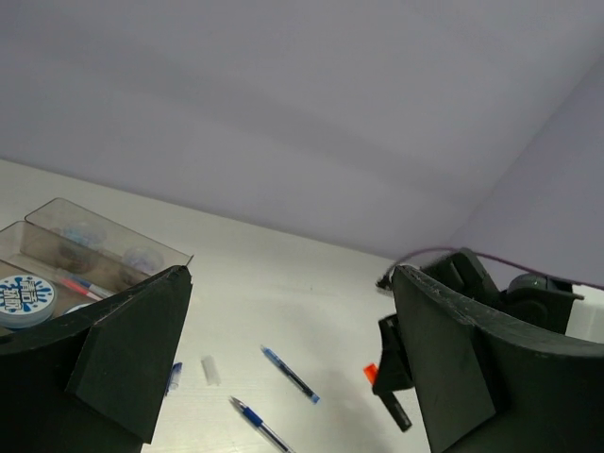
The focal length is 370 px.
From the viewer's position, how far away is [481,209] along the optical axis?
3.487 ft

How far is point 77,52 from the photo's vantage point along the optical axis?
60.2 centimetres

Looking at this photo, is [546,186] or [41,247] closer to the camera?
[41,247]

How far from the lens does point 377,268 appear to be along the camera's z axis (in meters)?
1.013

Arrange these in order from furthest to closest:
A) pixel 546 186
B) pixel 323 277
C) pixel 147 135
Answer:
pixel 546 186 → pixel 323 277 → pixel 147 135

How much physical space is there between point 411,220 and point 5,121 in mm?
932

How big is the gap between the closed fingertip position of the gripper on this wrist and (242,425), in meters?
0.411

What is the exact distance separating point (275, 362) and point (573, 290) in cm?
41.5

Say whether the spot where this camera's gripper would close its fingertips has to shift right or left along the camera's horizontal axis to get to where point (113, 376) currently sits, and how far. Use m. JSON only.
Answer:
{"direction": "left", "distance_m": 0.042}

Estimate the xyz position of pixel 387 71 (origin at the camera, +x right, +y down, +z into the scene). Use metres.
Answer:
(0.172, -0.334, 0.764)

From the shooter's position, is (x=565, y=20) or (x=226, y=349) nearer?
(x=226, y=349)

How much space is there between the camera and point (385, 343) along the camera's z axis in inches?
20.66

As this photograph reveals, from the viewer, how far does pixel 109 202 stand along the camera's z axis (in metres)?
0.710

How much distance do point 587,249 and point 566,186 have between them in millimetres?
161

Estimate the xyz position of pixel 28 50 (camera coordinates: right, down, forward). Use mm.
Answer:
(-441, -290, 584)

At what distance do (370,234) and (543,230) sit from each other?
1.395ft

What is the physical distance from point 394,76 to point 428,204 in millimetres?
387

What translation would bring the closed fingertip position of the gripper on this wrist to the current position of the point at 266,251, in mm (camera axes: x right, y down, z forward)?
(-79, 28, 680)

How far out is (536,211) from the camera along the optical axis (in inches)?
36.34

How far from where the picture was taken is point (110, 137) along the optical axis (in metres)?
0.696

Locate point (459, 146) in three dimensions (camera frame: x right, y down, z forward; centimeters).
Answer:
(39.3, -21.7, 93.4)

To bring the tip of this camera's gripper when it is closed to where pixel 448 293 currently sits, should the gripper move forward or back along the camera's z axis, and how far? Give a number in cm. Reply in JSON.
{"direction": "back", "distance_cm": 4.0}

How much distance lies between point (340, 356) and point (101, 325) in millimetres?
626

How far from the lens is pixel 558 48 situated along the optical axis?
83.9 centimetres

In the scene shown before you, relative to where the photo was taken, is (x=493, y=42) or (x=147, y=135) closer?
(x=147, y=135)

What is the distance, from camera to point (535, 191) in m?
0.936

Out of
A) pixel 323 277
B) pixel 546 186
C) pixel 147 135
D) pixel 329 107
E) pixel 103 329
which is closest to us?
pixel 103 329
